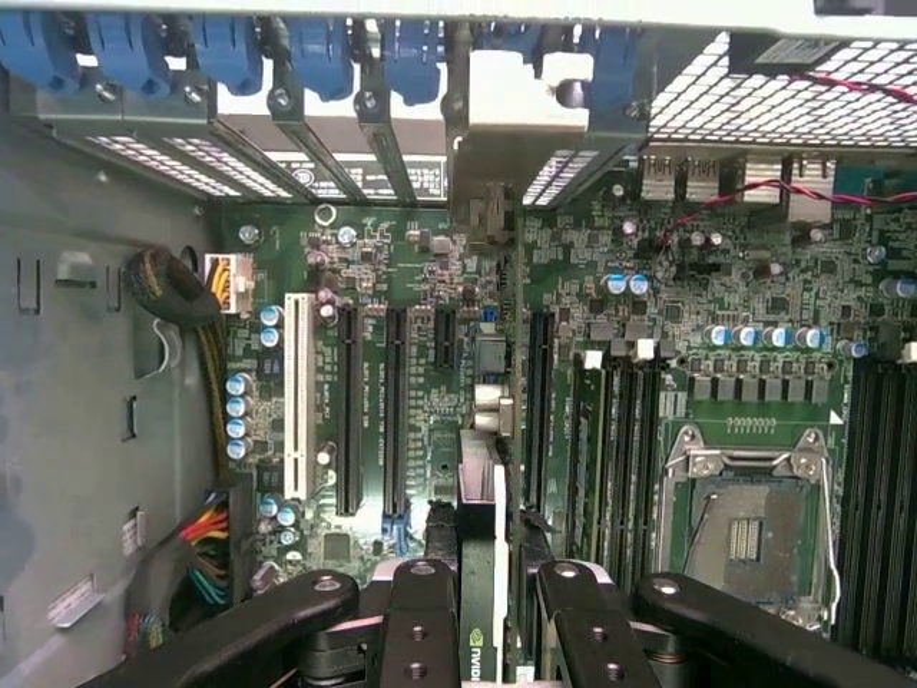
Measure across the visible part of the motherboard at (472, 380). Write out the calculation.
Real size ≈ 27.3 cm
Edge pixels: (230, 357), (849, 416)
Apparent size = √((849 - 230)² + (416 - 357)²) = 622 px
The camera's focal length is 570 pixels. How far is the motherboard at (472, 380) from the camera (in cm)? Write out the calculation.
Distance = focal length × real size / apparent size = 570 × 27.3 / 622 = 25.0 cm
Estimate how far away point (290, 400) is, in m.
0.23
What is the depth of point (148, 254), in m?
0.18
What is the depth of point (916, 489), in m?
0.25
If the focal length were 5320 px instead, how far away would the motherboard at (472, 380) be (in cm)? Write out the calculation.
Distance = focal length × real size / apparent size = 5320 × 27.3 / 622 = 233.5 cm
